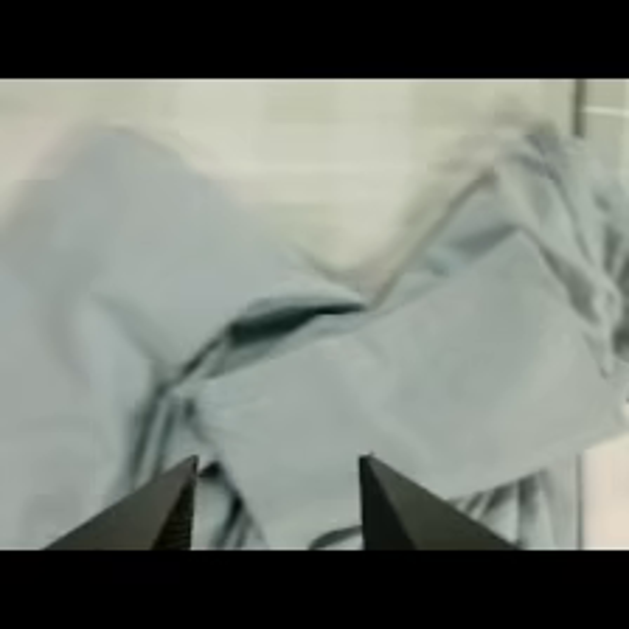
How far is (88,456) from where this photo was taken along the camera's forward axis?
326 mm

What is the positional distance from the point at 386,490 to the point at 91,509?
202 millimetres

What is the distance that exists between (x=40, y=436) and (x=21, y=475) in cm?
2.1

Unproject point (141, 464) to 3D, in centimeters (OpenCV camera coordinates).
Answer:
(-6.8, 5.9, 33.1)

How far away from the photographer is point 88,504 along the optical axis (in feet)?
1.060

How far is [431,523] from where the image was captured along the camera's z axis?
0.143 metres

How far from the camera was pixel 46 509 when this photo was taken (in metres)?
0.319

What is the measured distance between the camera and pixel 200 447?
33.5 cm

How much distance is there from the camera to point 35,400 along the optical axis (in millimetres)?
320

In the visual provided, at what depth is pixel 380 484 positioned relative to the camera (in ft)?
0.557

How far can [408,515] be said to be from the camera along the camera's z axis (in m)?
0.150

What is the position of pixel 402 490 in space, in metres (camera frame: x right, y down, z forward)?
(0.033, 0.036, 0.165)

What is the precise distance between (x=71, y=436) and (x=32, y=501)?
0.118 ft

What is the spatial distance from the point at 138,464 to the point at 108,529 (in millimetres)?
196

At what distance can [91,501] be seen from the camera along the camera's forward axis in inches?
12.74

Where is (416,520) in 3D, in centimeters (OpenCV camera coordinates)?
(3.3, 3.9, 14.6)
